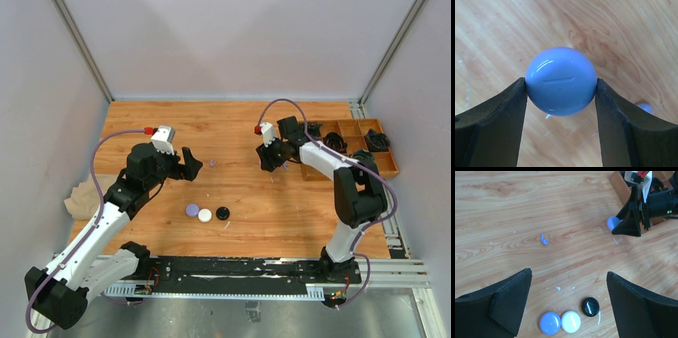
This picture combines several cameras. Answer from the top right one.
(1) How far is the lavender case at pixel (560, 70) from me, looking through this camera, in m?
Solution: 0.127 metres or so.
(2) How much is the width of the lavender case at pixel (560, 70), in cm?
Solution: Something like 4.7 centimetres.
